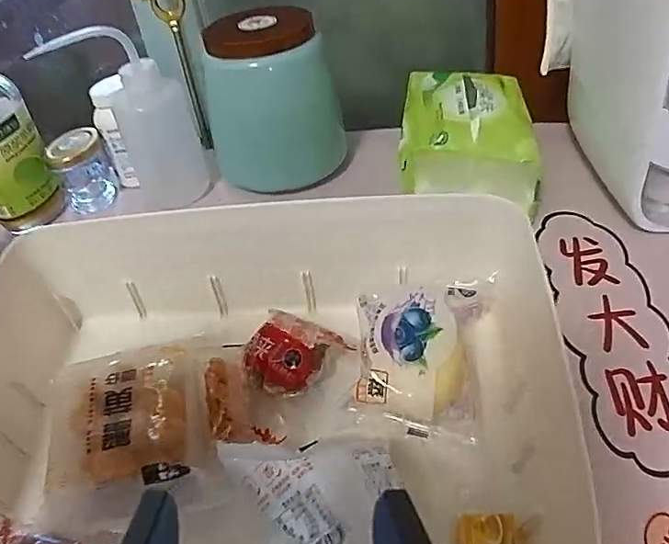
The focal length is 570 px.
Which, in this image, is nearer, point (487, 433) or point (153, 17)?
point (487, 433)

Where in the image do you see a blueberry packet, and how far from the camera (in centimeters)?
(406, 341), 29.7 centimeters

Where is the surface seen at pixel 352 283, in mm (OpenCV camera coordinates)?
(11, 7, 351)

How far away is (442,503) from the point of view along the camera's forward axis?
0.884ft

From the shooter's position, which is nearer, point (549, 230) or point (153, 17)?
point (549, 230)

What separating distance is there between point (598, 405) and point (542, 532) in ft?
0.358

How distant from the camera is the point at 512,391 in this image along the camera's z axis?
0.297 m

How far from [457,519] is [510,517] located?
0.028 meters

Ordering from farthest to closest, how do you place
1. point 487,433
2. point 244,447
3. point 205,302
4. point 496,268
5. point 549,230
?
point 549,230
point 205,302
point 496,268
point 487,433
point 244,447

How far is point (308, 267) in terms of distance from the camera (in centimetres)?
34.5

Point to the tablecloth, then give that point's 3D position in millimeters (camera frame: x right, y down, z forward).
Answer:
(629, 351), at (194, 45, 329)

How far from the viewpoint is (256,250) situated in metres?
0.337

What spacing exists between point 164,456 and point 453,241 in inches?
7.81

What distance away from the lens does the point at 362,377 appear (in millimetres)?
293

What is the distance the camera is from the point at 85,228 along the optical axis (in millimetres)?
328

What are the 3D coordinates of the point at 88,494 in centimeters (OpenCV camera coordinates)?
(-12.3, 11.0, 24.7)

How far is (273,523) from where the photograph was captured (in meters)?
0.234

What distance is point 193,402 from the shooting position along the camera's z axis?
29.2 centimetres

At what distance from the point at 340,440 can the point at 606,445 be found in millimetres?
156

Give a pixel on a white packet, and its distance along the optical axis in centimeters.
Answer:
[319, 542], 21.9 centimeters
